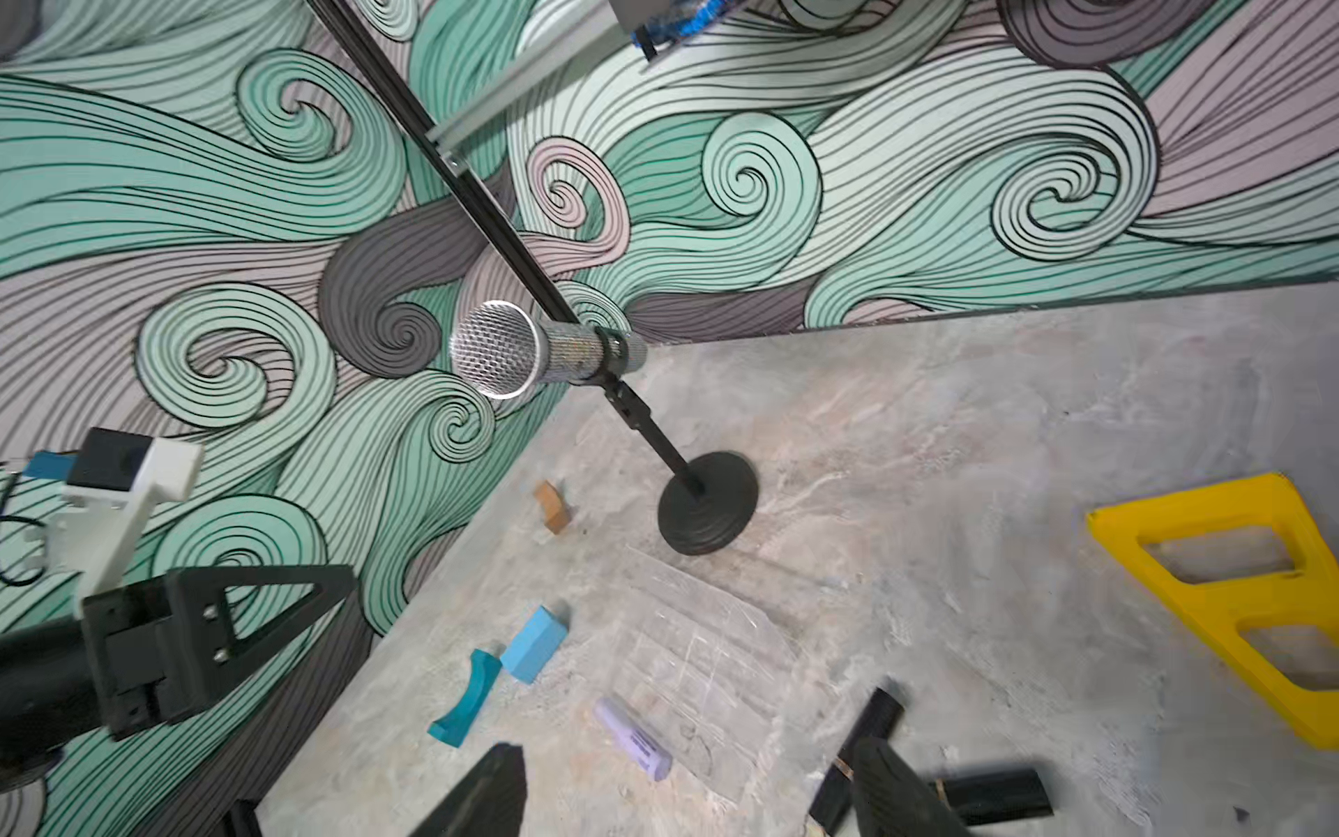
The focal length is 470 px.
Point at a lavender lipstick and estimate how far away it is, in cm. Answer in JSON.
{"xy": [632, 741], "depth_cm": 35.1}
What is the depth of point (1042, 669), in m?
0.267
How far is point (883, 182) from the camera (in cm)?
44.7
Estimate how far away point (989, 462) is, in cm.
34.0
